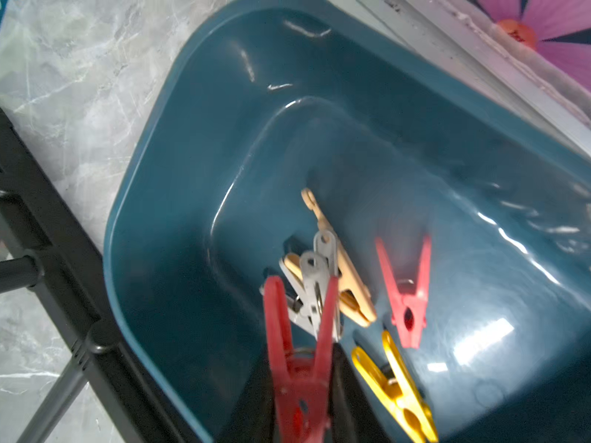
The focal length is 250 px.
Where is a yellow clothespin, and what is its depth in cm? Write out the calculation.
Pixel: (396, 392)
Endpoints: (381, 401), (414, 384)
Span in pixels = sqrt((414 - 381)^2 + (401 - 384)^2) = 37 px
Real span ≈ 2.0 cm
Depth = focal length * real span / span in pixels = 250 * 2.0 / 37 = 13.5 cm
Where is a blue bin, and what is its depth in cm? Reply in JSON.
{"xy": [295, 102], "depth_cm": 14.4}
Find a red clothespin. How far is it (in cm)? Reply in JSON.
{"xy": [411, 320], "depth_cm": 13.0}
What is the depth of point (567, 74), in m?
0.112
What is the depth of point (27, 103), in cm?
23.9
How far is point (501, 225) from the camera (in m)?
0.118
